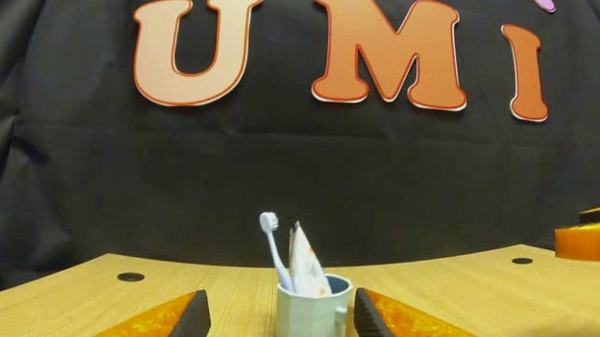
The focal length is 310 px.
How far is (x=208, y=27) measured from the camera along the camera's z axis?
0.606m

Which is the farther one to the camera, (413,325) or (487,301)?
(487,301)

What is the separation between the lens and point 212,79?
615mm

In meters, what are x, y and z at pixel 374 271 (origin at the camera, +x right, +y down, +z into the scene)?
(0.183, 0.283, 0.677)

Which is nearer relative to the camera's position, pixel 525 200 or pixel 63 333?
pixel 63 333

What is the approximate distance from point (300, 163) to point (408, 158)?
260 mm

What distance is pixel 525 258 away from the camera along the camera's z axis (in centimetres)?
62.8

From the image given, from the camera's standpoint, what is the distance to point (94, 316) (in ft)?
1.097

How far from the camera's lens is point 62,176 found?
581 millimetres

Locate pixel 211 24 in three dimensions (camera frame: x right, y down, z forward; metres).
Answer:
(-0.202, -0.380, 0.606)

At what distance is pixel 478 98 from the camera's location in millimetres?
673

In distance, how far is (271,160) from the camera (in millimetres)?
657

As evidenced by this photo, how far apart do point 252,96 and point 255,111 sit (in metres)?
0.038

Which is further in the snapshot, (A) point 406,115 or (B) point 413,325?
(A) point 406,115

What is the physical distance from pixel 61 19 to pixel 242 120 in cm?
61.8

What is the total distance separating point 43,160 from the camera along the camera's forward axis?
21.51 inches

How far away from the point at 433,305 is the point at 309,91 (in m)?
0.553

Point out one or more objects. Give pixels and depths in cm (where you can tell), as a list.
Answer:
- toothbrush (273,252)
- cup (313,328): 28.6 cm
